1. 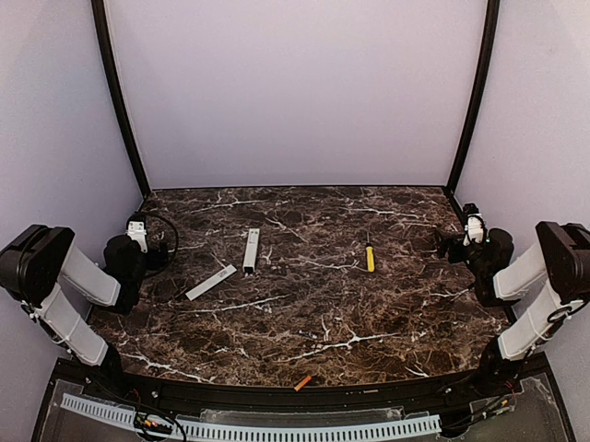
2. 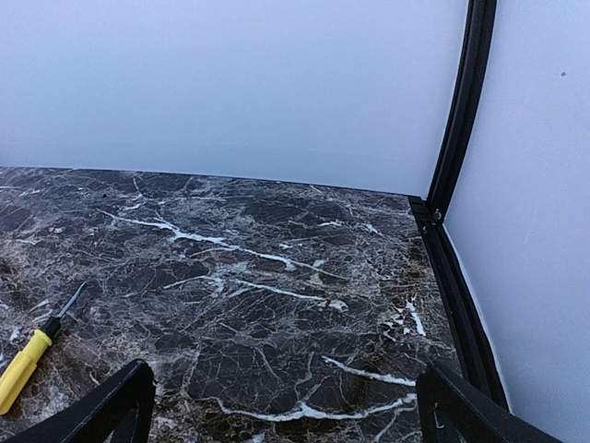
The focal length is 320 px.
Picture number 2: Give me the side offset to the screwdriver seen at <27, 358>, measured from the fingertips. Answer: Left: 20.4cm.
